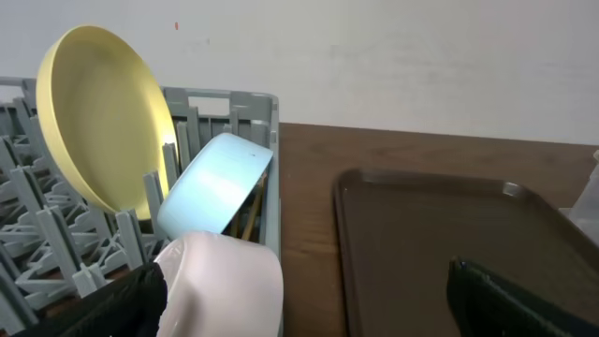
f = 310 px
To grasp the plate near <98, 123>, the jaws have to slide left.
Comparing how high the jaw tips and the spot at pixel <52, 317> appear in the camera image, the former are higher.
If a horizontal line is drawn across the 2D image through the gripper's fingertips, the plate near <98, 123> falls above it.
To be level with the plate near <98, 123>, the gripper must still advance 8 in.
